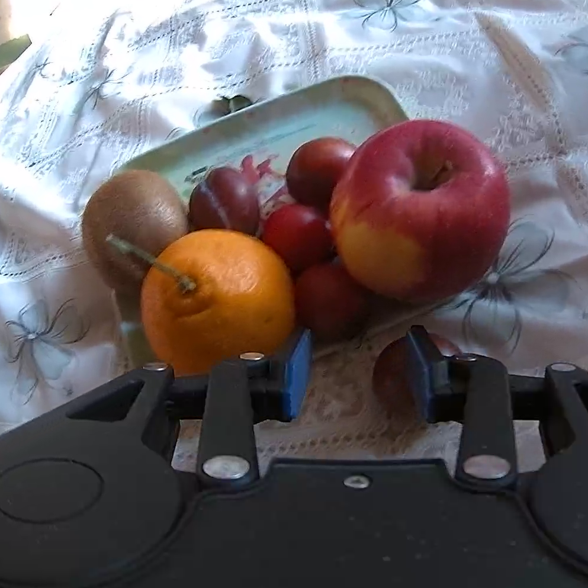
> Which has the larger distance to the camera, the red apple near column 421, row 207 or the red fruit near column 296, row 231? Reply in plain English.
Of the red apple near column 421, row 207 and the red fruit near column 296, row 231, the more distant from the viewpoint is the red fruit.
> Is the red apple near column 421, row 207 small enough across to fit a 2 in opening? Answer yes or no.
No.
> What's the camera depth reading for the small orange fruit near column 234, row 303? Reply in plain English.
The camera depth at the small orange fruit near column 234, row 303 is 6.2 in.
